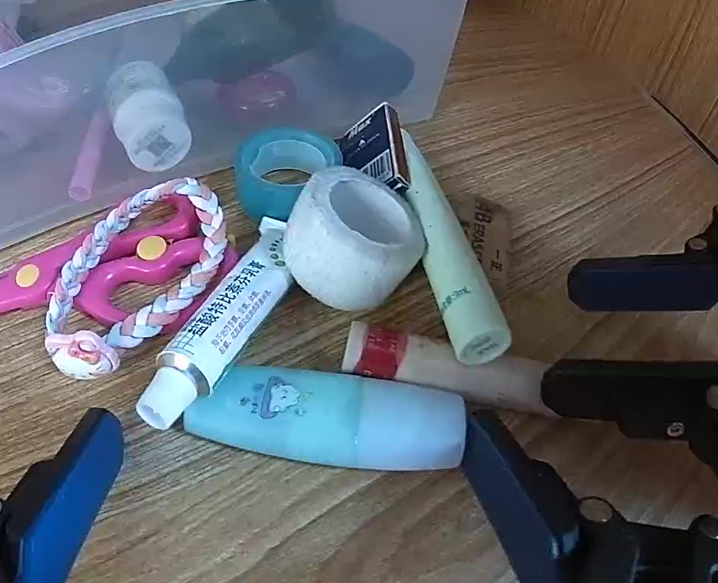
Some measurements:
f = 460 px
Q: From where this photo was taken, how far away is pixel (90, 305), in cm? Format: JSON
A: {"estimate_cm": 12.3}
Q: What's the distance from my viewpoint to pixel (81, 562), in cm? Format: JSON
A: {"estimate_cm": 8.6}
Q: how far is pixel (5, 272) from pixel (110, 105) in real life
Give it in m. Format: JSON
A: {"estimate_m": 0.070}
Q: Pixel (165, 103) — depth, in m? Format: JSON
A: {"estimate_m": 0.133}
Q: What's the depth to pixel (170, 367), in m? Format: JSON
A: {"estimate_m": 0.099}
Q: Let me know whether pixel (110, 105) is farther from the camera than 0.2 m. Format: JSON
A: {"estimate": false}
